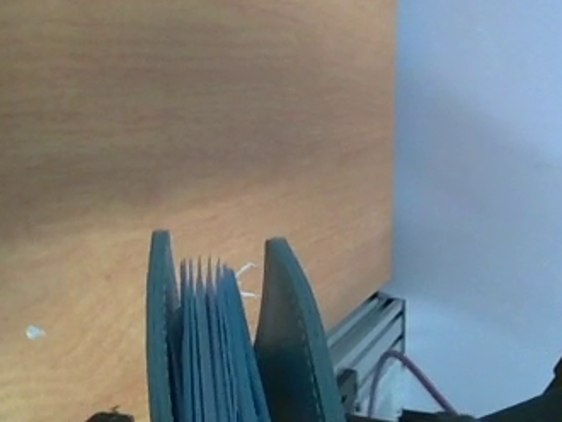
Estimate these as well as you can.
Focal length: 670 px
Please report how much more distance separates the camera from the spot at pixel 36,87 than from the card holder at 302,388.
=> 13.5 centimeters
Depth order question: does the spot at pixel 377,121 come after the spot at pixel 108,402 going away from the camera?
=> yes
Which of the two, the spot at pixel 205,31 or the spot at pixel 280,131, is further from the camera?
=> the spot at pixel 280,131
